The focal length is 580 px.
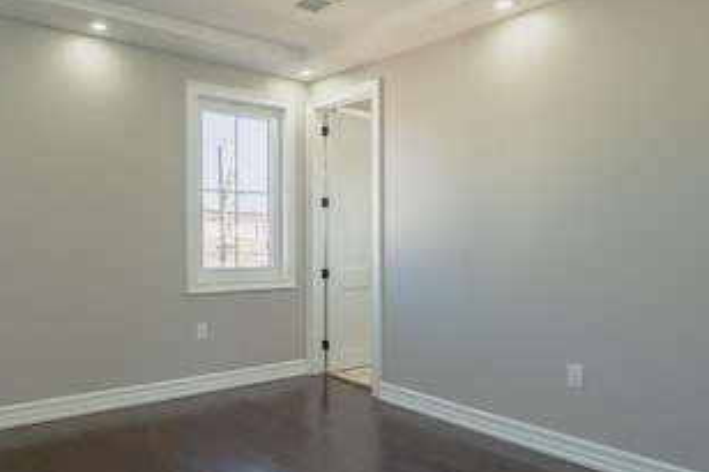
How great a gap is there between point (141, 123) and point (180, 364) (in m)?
1.80

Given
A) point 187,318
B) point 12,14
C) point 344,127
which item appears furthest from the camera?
point 344,127

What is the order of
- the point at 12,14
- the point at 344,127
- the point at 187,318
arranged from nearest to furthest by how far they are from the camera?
the point at 12,14 → the point at 187,318 → the point at 344,127

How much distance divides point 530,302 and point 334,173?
2.24m

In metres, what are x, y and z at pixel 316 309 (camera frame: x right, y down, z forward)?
(-0.37, 0.64, 5.10)

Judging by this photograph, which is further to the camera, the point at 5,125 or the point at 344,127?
the point at 344,127

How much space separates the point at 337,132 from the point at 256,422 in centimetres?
269

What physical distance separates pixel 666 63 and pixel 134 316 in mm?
3482

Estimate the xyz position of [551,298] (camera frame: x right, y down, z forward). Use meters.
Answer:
(1.09, 0.36, 3.58)

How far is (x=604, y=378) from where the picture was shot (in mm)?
3352

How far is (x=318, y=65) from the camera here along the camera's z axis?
4720 millimetres

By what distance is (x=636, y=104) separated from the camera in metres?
3.25

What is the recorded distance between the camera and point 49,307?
3.55 metres

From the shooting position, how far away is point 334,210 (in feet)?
17.3

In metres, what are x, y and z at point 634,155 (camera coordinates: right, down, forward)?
(1.40, -0.41, 3.26)

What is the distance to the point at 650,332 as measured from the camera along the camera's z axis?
319cm

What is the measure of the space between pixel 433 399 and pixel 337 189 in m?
2.06

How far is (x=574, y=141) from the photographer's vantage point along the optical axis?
11.4 feet

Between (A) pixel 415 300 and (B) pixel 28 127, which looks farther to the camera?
(A) pixel 415 300

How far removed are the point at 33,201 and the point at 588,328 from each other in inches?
133

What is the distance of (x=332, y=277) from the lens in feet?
17.2

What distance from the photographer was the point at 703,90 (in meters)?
3.03

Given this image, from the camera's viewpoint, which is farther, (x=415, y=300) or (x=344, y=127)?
(x=344, y=127)
